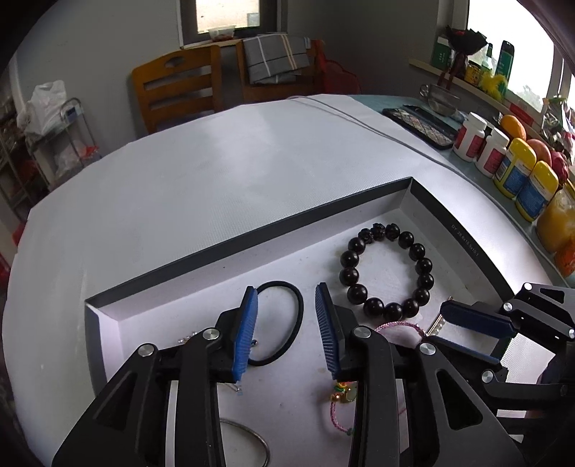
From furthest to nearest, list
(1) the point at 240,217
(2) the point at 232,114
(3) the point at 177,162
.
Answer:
(2) the point at 232,114 > (3) the point at 177,162 > (1) the point at 240,217

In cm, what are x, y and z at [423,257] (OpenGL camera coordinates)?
(12.3, -1.8, -17.3)

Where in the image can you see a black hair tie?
(300, 304)

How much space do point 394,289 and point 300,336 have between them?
0.266ft

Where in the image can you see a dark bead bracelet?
[386,273]

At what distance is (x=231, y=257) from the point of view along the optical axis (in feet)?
0.479

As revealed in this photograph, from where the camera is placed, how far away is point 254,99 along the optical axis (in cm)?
87.2

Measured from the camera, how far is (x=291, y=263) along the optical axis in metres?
0.170

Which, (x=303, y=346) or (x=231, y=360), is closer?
(x=231, y=360)

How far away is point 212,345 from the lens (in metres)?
0.071

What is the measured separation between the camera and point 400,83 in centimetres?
72.2

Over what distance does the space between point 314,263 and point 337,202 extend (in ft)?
0.165

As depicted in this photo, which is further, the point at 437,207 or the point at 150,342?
the point at 437,207

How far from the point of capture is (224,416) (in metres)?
0.100

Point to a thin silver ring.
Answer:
[263,442]

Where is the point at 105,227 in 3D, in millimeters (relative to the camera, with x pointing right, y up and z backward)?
(-213, 11, -195)

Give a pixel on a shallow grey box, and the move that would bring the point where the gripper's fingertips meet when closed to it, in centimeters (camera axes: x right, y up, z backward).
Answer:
(254, 237), offset (-2.2, 3.4, -1.3)

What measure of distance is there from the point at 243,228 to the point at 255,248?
0.051 metres

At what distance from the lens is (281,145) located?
28.4 cm

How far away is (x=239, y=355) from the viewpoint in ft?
0.235

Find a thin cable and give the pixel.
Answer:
[359, 121]

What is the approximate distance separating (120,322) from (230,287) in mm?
101
